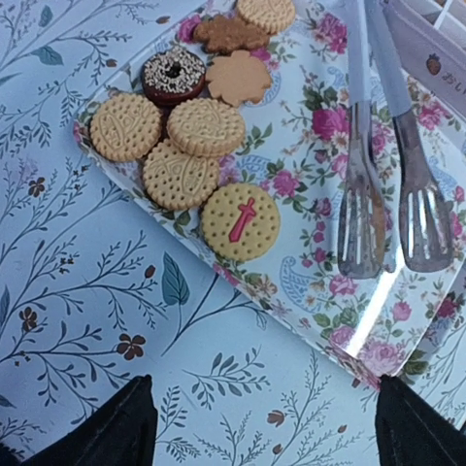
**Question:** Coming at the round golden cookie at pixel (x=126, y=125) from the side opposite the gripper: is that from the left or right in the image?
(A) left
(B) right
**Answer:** A

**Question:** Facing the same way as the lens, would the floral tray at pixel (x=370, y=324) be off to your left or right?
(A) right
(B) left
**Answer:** A

